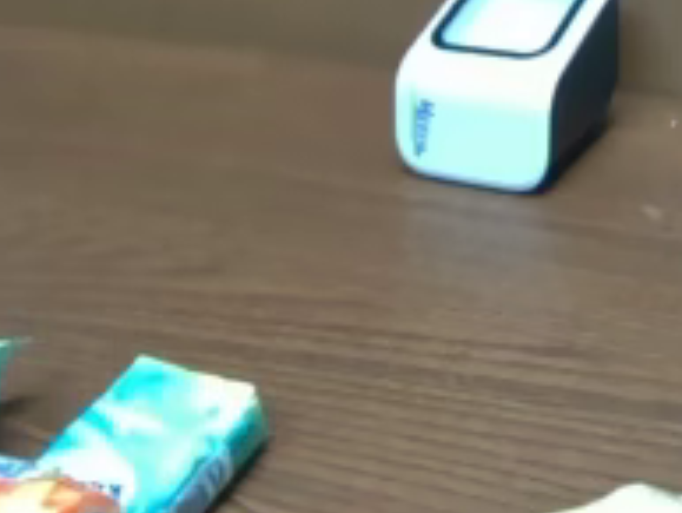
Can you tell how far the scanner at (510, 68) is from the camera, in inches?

21.7 in

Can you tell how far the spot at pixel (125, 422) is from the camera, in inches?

15.8 in

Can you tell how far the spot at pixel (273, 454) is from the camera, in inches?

16.6 in

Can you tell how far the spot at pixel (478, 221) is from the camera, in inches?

21.7 in

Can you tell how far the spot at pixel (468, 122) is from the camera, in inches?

22.2 in

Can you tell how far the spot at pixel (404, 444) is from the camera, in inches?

16.3 in

